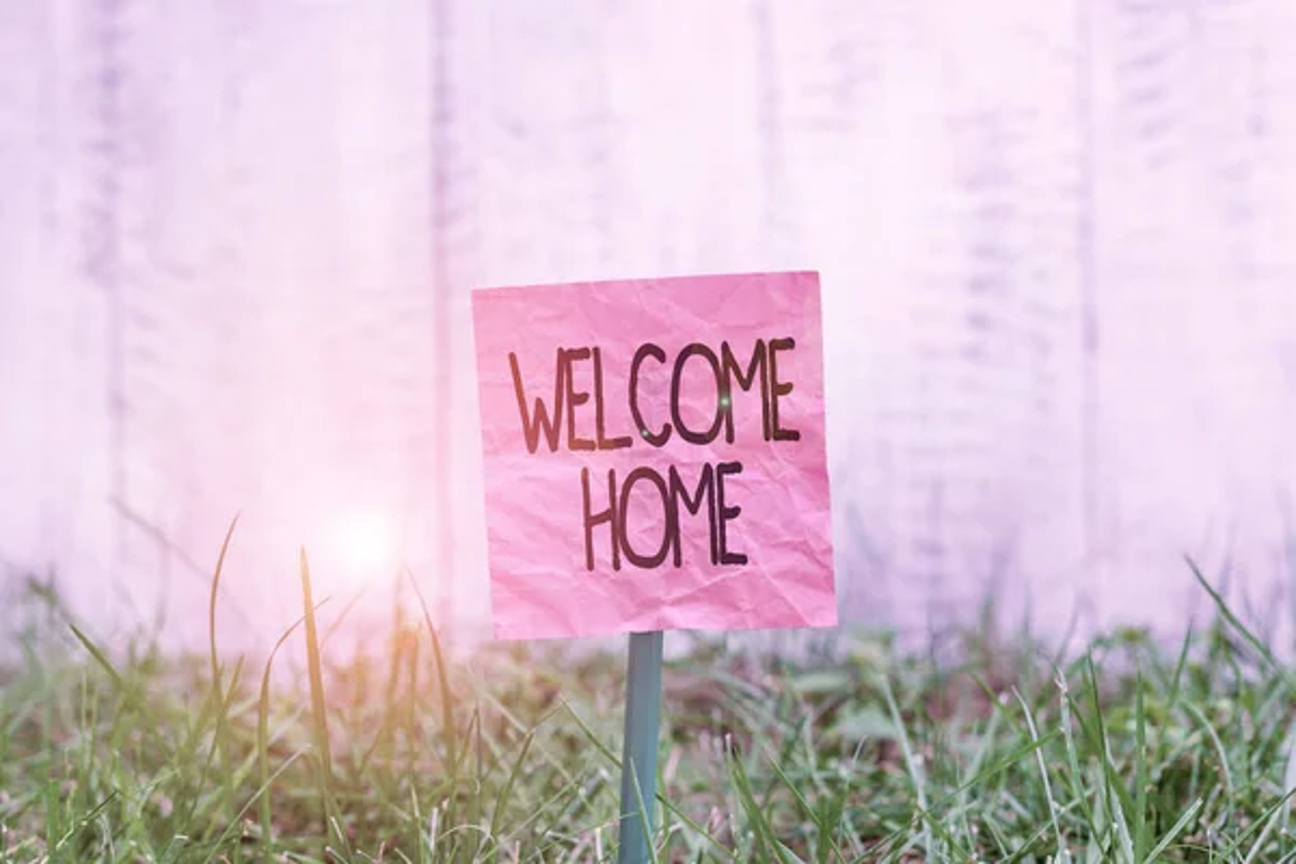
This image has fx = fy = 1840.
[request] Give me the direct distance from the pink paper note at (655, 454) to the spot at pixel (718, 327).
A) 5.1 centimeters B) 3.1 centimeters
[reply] B) 3.1 centimeters
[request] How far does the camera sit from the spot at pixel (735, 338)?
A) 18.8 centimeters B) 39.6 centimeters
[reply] B) 39.6 centimeters
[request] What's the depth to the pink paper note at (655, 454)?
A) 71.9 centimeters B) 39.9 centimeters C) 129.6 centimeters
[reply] B) 39.9 centimeters
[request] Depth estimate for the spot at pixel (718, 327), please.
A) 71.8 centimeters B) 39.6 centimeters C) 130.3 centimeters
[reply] B) 39.6 centimeters
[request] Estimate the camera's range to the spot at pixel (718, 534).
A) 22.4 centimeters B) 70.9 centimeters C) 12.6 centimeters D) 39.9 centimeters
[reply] D) 39.9 centimeters
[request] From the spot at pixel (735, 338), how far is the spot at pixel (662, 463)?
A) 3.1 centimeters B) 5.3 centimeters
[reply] A) 3.1 centimeters
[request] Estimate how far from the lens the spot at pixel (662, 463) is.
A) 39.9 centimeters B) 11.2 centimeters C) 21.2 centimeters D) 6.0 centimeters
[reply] A) 39.9 centimeters
